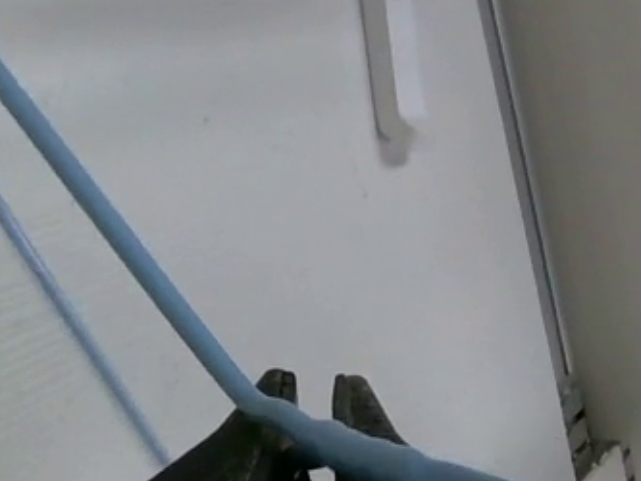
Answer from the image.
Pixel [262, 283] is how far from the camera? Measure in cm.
41.6 cm from the camera.
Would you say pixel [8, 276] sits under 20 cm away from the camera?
No
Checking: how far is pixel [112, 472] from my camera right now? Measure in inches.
Depth: 13.5 in.
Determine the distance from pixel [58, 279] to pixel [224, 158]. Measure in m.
About 0.113 m apart.
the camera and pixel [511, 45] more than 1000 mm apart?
No
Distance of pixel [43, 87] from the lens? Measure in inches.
Roughly 13.5 in.
